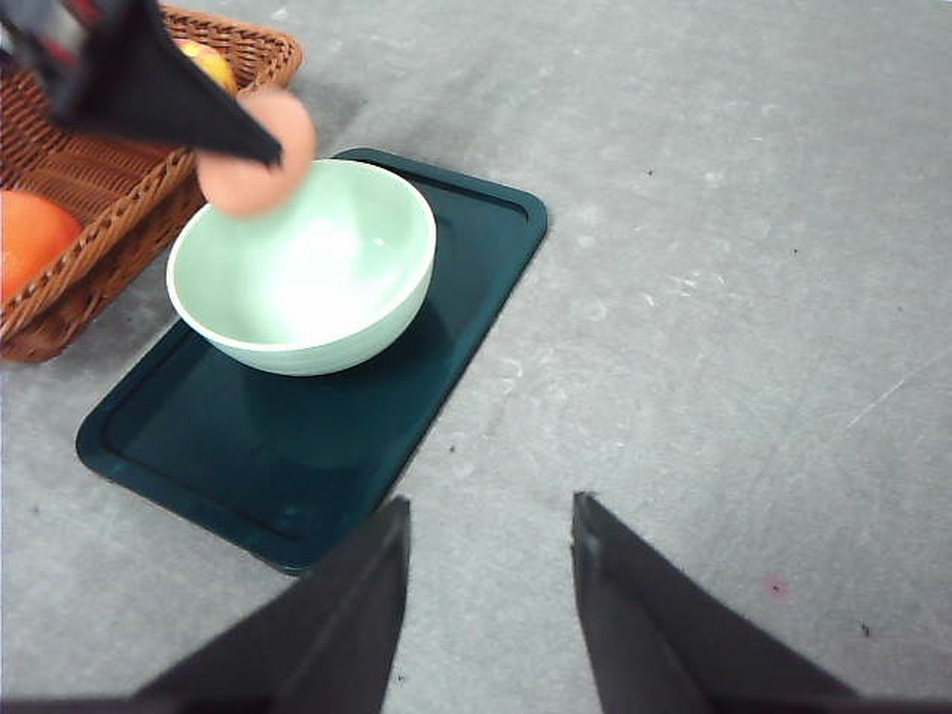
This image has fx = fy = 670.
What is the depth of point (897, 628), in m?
0.280
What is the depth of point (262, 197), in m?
0.308
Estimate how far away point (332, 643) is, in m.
0.079
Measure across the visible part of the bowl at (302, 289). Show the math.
Physical size ≈ 12.4 cm
Edges: (188, 323), (433, 223)
Size in pixels = √((433 - 188)² + (323 - 223)²) = 265 px
